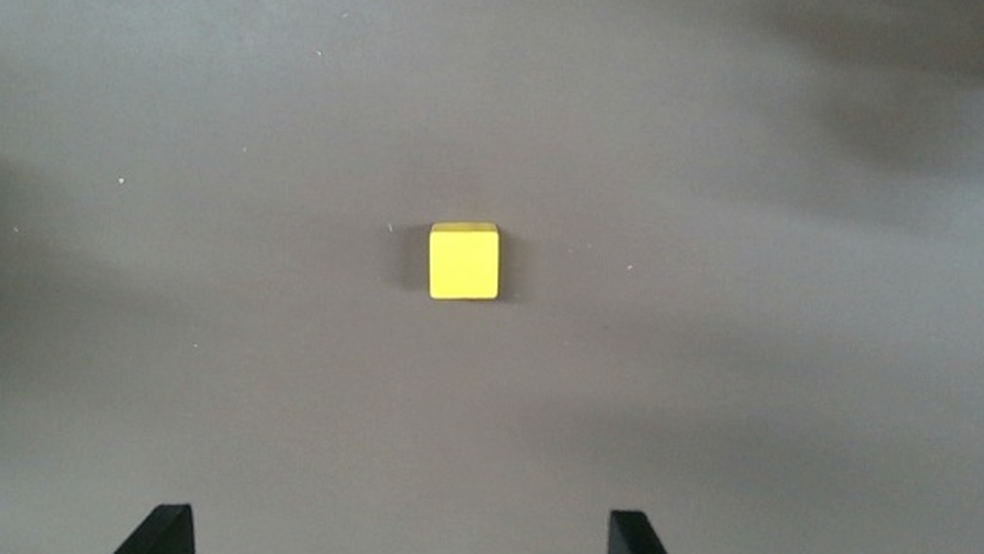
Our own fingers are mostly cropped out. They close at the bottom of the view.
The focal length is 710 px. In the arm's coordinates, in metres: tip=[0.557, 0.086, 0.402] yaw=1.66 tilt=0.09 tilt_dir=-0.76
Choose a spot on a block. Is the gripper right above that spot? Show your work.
Block: at (465, 261)
Where the gripper would land: (467, 267)
Gap right in the image ≈ -0.001 m
Gap up in the image ≈ 0.004 m
Image right, in the arm's axes = (cos(yaw), sin(yaw)) = (cos(1.66), sin(1.66)) = (-0.089, 0.996)
Image up, in the arm's axes = (-sin(yaw), cos(yaw)) = (-0.996, -0.089)
Move = gap right · image right + gap up · image up = -0.001 · (-0.089, 0.996) + 0.004 · (-0.996, -0.089) = (-0.004, -0.001) m
Goal = tip + move = (0.557, 0.086) + (-0.004, -0.001) = (0.553, 0.085) m
Length of the move = √((-0.004)² + (-0.001)²) = 0.004 m
Lined up (within 0.02 m)? 0.004 < 0.02, so yes
